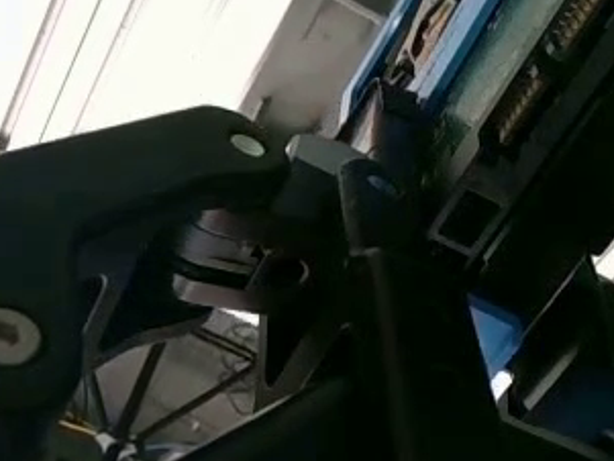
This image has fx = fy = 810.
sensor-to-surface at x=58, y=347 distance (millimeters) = 74
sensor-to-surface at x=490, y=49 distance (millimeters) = 133
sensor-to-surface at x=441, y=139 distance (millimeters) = 135
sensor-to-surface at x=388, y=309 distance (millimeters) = 88
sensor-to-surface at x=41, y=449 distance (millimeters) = 72
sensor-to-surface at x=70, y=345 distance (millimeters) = 74
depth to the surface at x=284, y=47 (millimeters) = 479
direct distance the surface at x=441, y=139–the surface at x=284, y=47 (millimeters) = 358
